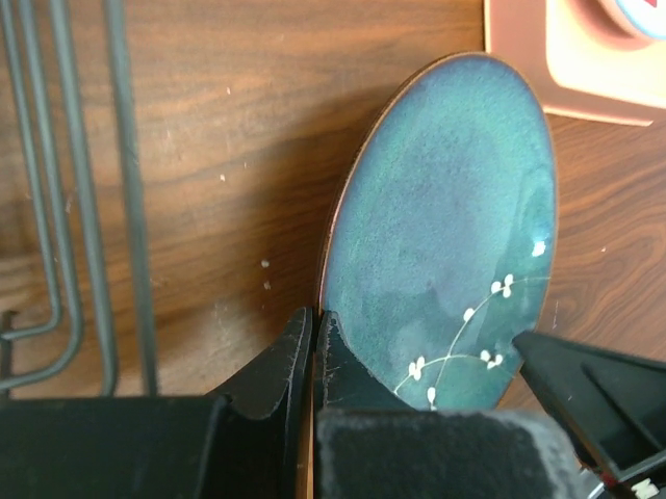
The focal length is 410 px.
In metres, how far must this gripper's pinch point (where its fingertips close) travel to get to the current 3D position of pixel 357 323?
0.039

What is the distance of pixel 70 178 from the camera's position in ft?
0.490

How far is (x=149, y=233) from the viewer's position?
166 mm

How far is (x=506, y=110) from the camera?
0.215 metres

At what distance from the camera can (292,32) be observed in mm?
185

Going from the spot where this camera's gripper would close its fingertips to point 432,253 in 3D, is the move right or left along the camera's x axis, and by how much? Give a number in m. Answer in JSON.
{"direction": "right", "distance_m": 0.057}

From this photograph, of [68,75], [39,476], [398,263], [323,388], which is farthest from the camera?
[398,263]

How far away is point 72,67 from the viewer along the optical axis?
5.71 inches

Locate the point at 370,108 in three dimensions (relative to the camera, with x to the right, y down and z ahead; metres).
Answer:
(0.016, -0.076, 0.212)

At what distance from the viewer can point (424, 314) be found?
0.732ft

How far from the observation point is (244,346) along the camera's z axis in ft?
0.634

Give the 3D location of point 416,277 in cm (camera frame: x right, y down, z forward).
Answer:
(4.0, 1.3, 21.1)

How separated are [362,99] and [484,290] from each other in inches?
5.47

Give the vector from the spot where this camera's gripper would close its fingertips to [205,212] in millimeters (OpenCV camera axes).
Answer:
(-50, -42, 28)

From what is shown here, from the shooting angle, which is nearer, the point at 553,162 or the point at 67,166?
the point at 67,166

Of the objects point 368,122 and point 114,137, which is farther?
point 368,122

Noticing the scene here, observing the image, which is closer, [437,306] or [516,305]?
[437,306]

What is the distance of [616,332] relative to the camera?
389mm

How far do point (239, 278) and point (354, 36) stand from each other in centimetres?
13.2

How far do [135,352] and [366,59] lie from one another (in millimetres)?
177

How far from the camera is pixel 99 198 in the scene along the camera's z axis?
15.5 centimetres

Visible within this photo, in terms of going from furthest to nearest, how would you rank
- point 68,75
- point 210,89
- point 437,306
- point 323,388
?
point 437,306 > point 210,89 > point 68,75 > point 323,388

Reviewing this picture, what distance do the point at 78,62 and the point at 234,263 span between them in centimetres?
9.6

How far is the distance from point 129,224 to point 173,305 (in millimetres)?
38

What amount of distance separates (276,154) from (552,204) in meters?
0.186

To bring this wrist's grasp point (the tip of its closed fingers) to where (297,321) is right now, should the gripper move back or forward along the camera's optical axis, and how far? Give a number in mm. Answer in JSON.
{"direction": "back", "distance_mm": 21}

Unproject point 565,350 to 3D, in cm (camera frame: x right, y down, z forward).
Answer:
(12.4, 5.4, 22.0)
